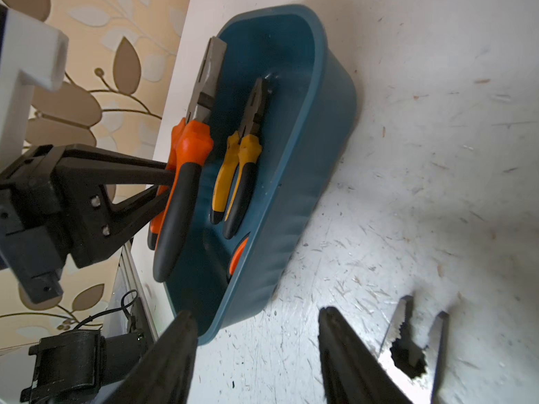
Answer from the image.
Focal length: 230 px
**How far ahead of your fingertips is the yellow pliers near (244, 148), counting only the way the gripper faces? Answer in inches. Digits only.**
6.5

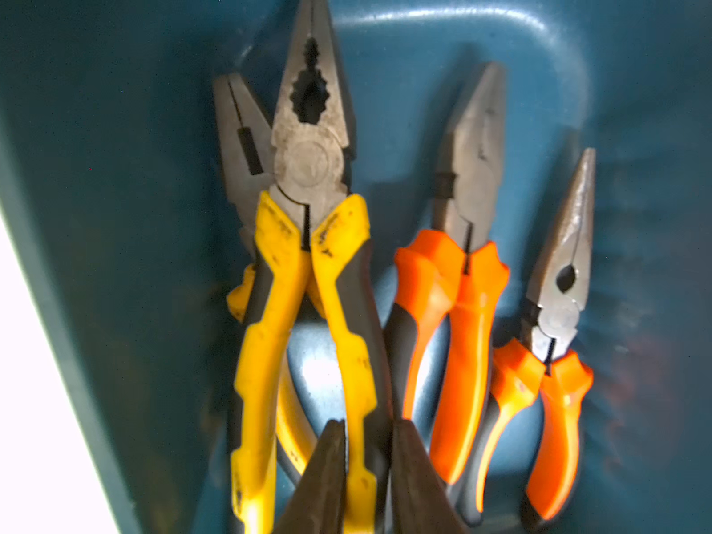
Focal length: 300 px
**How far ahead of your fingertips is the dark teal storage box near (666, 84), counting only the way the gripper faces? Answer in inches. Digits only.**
1.7

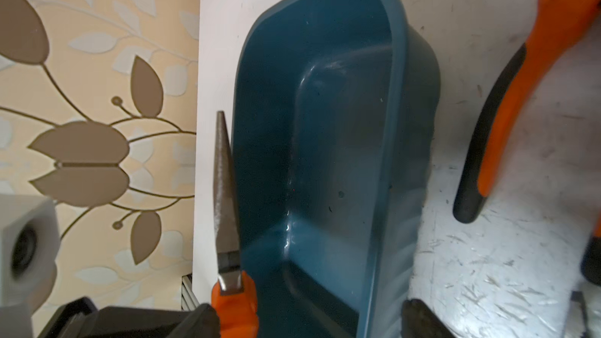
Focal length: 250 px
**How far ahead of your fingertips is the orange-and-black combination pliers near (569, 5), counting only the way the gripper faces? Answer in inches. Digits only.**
2.2

